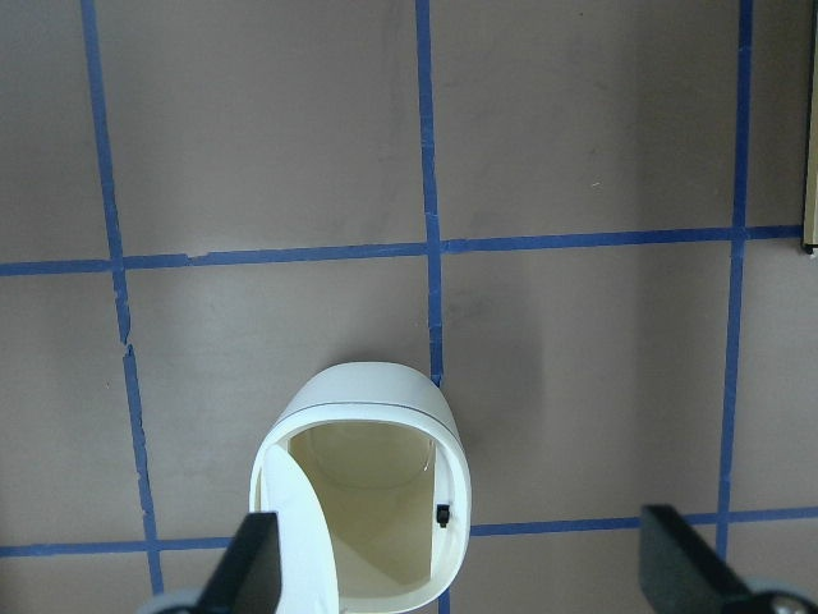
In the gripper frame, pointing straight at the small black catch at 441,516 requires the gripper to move down.
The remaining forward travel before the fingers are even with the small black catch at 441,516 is 18.3 centimeters.
